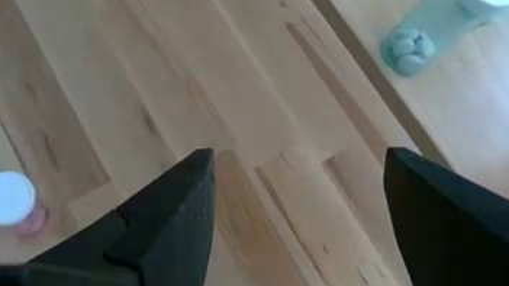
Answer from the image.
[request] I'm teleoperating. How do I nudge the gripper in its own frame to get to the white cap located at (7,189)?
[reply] left: 0.138 meters, down: 0.074 meters, forward: 0.104 meters
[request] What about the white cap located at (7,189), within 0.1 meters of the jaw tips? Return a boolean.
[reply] false
